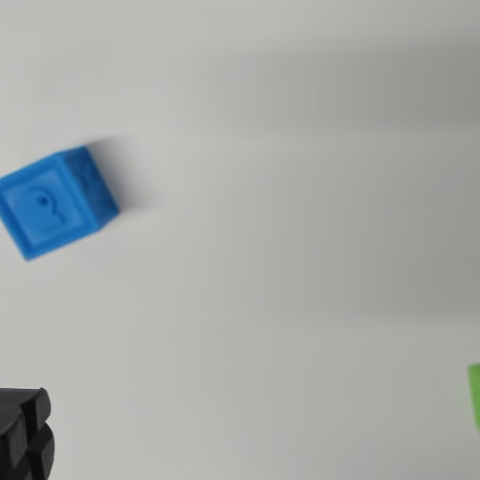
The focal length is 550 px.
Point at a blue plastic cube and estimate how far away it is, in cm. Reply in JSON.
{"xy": [56, 200], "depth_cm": 35.0}
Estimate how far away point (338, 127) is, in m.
0.384
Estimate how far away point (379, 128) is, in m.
0.384
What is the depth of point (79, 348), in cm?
43.1
